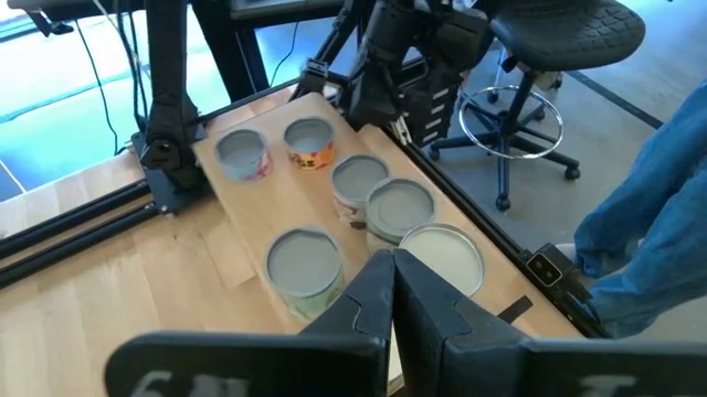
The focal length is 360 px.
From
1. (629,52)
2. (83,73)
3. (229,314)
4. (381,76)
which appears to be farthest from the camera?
(83,73)

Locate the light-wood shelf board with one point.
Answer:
(245, 227)

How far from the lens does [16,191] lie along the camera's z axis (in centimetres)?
161.4

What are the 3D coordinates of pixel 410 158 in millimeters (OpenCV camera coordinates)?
(101, -84, 673)

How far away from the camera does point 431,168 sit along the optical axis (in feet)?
2.12

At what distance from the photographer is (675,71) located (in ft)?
6.78

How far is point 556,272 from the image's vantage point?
481 millimetres

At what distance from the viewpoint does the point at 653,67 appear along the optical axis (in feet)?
6.87

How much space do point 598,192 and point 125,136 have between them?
7.478 feet

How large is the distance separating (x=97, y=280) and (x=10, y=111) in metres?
2.09

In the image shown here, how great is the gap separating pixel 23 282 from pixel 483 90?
6.108 feet

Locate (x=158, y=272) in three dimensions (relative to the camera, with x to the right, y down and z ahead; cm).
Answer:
(-30.3, 10.8, 54.3)

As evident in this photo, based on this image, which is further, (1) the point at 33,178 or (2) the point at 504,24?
(1) the point at 33,178

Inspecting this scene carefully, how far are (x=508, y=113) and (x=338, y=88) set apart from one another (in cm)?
134.1

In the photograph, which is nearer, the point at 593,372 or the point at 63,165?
the point at 593,372

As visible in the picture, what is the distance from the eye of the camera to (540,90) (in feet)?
6.39

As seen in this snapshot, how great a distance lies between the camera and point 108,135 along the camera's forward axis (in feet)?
5.96

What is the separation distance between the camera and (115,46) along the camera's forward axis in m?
2.23
